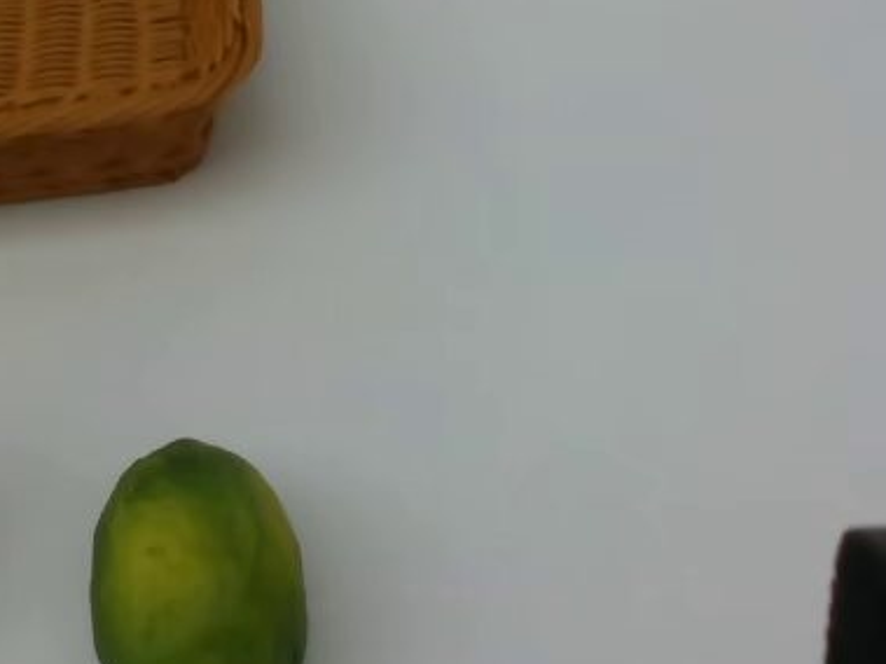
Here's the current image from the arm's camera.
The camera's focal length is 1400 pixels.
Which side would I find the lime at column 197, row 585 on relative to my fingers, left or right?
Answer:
left
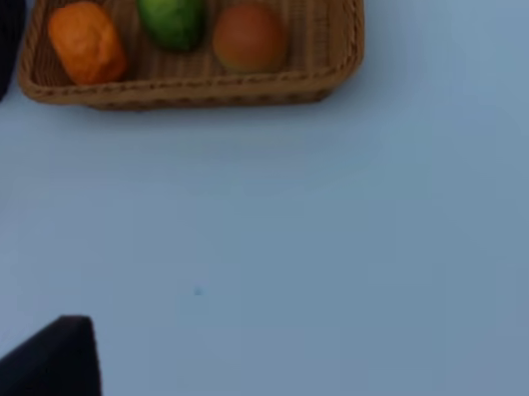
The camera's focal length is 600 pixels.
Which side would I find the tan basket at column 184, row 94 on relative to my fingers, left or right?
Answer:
left
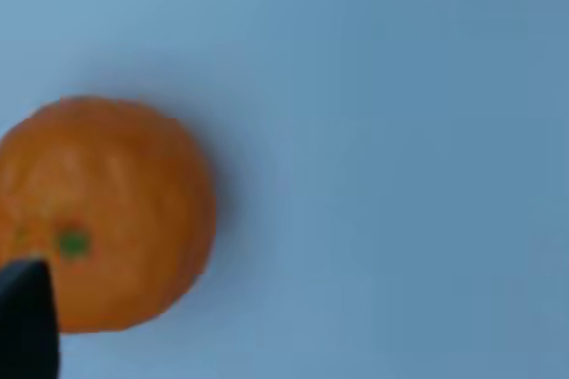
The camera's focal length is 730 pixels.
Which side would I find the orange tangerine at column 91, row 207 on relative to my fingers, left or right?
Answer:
left
